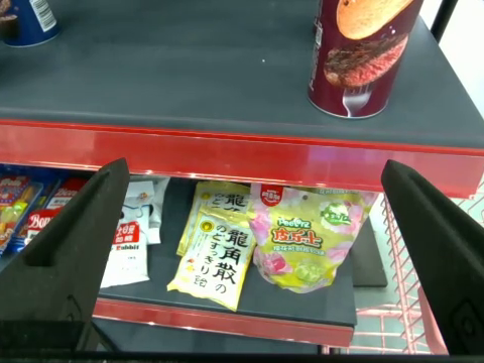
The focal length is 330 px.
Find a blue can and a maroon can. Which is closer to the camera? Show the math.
Blue can: at (24, 20), depth ~ 35.2 cm
Maroon can: at (365, 26), depth ~ 21.4 cm
Depths: 21.4 < 35.2
Closer: maroon can
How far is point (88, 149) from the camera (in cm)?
28.2
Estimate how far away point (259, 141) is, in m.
0.260
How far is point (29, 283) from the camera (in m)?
0.071
